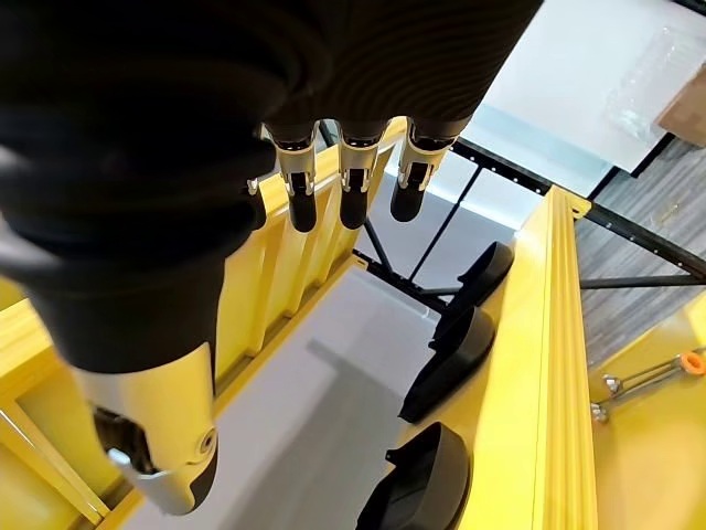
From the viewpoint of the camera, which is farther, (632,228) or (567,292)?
(632,228)

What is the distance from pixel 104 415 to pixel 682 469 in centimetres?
76.7

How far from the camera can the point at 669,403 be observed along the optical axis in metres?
0.604

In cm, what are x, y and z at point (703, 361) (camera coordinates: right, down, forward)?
(62.4, 13.3, 58.5)

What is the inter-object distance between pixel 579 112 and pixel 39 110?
6.288 feet

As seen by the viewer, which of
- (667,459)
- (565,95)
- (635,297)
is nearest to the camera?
(667,459)

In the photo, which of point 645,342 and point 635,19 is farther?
point 635,19

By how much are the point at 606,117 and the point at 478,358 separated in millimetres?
1538

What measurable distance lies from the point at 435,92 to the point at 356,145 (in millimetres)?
70

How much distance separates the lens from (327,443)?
1155mm

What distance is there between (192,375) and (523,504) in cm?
29.1

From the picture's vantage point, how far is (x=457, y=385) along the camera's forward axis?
54.0cm

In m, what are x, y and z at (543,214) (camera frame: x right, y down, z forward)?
(0.390, -0.128, 0.656)

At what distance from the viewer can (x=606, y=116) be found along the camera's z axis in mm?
1438

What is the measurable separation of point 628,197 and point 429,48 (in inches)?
76.41

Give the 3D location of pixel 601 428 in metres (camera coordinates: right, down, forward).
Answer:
(0.540, 0.295, 0.708)

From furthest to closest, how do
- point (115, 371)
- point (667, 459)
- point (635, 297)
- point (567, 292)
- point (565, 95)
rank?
point (565, 95)
point (635, 297)
point (667, 459)
point (567, 292)
point (115, 371)

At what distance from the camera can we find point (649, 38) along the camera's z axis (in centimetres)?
127.1

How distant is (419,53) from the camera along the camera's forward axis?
0.069 metres

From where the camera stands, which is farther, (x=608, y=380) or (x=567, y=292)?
(x=608, y=380)

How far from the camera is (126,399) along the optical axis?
64 millimetres

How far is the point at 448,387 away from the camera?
0.540 m

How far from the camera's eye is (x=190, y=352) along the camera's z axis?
66mm
